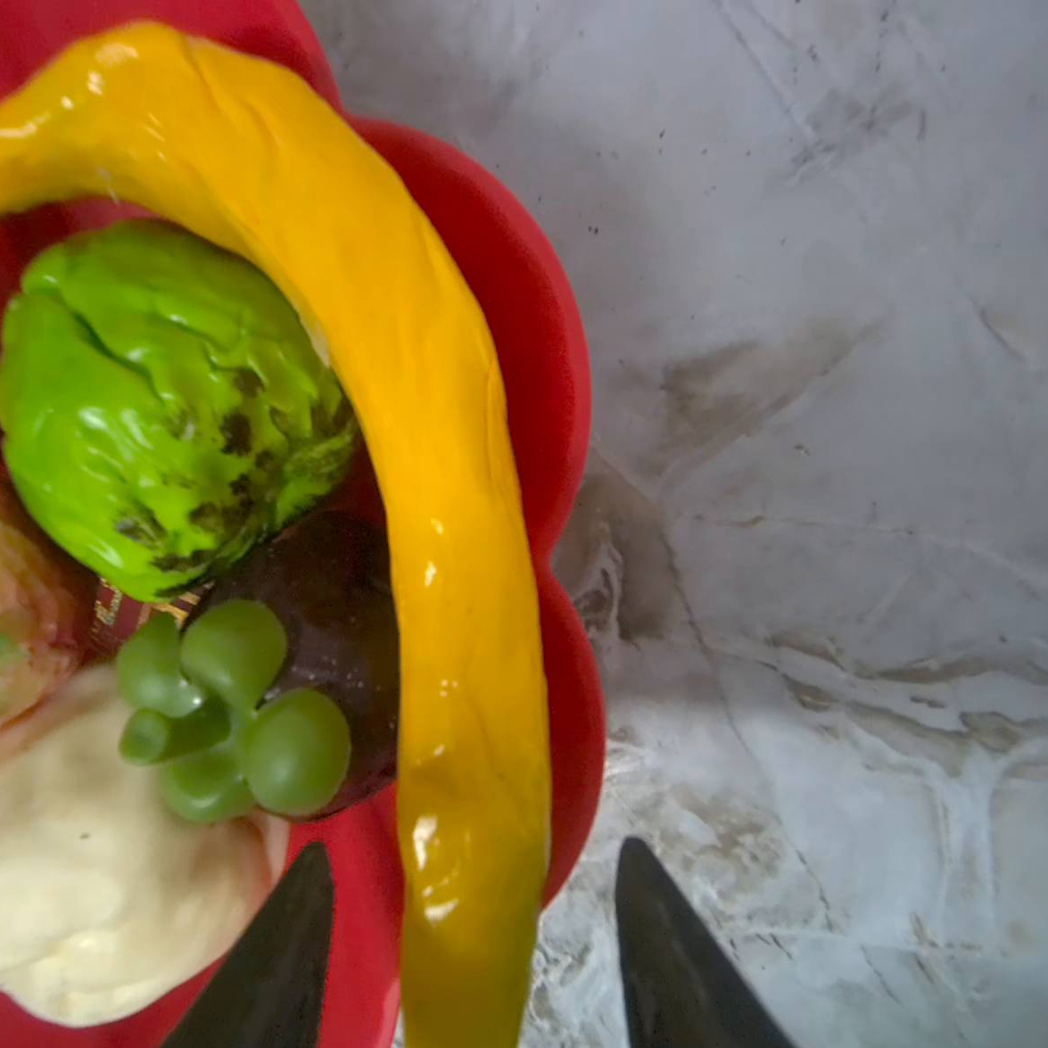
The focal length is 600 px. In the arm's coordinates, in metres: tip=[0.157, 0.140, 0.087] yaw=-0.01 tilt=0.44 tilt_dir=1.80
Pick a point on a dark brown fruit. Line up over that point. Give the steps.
Dark brown fruit: pixel (336, 591)
Going straight down, the gripper lands at: (479, 874)
Offset right in the image ≈ -0.029 m
Offset up in the image ≈ 0.040 m
Image right, in the arm's axes = (cos(yaw), sin(yaw)) = (cos(-0.01), sin(-0.01)) = (1.000, -0.010)
Image up, in the arm's axes = (-sin(yaw), cos(yaw)) = (0.010, 1.000)
Move = offset right × image right + offset up × image up = -0.029 × (1.000, -0.010) + 0.040 × (0.010, 1.000) = (-0.029, 0.040) m
Goal = tip + move = (0.157, 0.140) + (-0.029, 0.040) = (0.128, 0.180) m
Length of the move = √((-0.029)² + 0.040²) = 0.049 m
Lined up already (within 0.02 m)? 0.049 ≥ 0.02, so no
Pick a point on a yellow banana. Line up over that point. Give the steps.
Yellow banana: pixel (371, 277)
Going straight down, the gripper lands at: (479, 874)
Offset right in the image ≈ -0.017 m
Offset up in the image ≈ 0.087 m
Image right, in the arm's axes = (cos(yaw), sin(yaw)) = (cos(-0.01), sin(-0.01)) = (1.000, -0.010)
Image up, in the arm's axes = (-sin(yaw), cos(yaw)) = (0.010, 1.000)
Move = offset right × image right + offset up × image up = -0.017 × (1.000, -0.010) + 0.087 × (0.010, 1.000) = (-0.016, 0.087) m
Goal = tip + move = (0.157, 0.140) + (-0.016, 0.087) = (0.141, 0.227) m
Length of the move = √((-0.016)² + 0.087²) = 0.088 m
Lined up already (within 0.02 m)? 0.088 ≥ 0.02, so no
